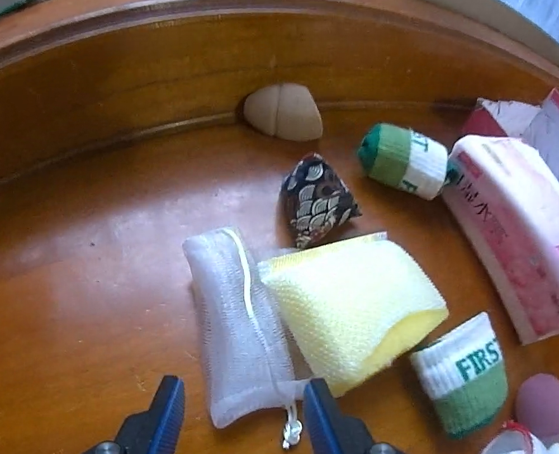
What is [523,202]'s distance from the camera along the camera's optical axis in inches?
6.79

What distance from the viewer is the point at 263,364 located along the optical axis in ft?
0.424

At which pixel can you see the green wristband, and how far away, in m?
(465, 375), 0.136 m

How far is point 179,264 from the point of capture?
6.78 inches

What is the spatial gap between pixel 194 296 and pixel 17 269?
0.350 feet

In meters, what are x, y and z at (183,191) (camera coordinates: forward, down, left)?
(0.199, -0.022, 0.057)

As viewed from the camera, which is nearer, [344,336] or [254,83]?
[344,336]

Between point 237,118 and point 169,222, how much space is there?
0.103m

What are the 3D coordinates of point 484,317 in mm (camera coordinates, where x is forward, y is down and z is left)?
(160, 43, -115)

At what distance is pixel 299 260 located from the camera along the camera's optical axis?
148 millimetres

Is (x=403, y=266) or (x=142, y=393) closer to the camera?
(x=142, y=393)

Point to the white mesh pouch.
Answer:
(239, 325)

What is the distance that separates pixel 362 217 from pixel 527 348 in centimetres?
15.6

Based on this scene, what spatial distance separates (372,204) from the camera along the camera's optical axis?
0.223 meters

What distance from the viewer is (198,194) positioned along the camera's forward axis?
199mm

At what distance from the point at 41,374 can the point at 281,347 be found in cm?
11.8

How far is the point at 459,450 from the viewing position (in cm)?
14.2

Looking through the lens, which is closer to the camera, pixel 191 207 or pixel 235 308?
pixel 235 308

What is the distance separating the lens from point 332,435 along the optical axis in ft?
0.244
